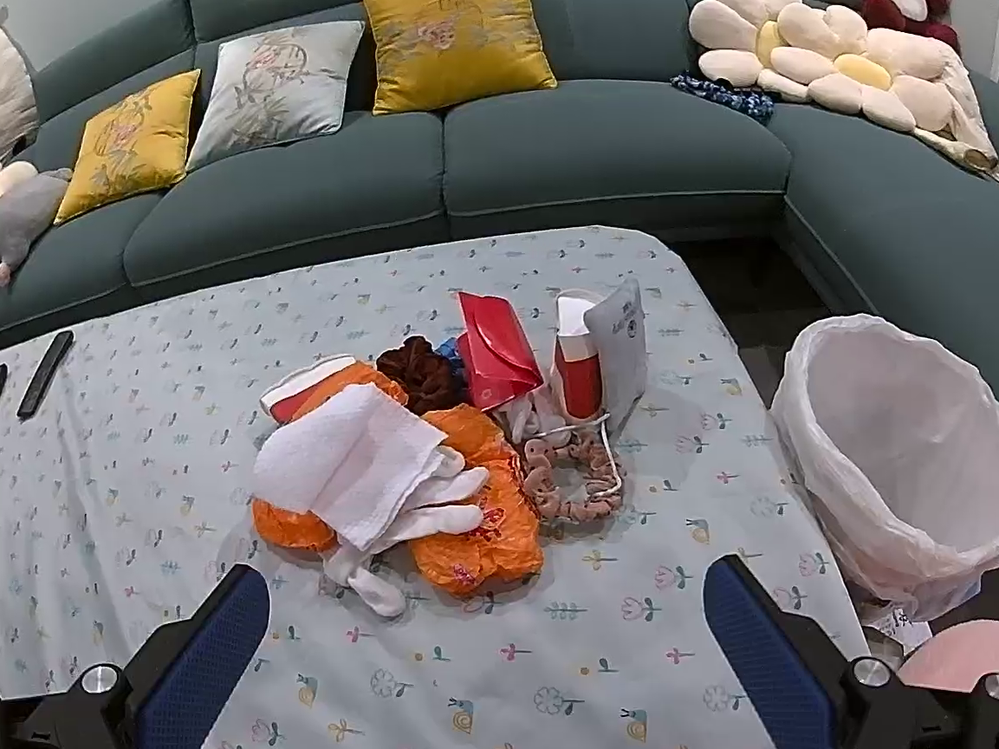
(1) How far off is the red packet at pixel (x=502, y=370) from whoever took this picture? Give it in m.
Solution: I'd say 0.355 m.
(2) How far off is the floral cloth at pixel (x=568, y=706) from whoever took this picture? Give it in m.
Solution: I'd say 0.260 m.
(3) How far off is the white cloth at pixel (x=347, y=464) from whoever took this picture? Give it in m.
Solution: I'd say 0.326 m.
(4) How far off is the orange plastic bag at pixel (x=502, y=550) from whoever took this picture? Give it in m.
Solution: I'd say 0.306 m.
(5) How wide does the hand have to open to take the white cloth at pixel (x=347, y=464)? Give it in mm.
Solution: Around 87 mm, I'd say.
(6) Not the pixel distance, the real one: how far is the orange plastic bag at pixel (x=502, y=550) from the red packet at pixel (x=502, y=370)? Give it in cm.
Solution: I get 11.9 cm.
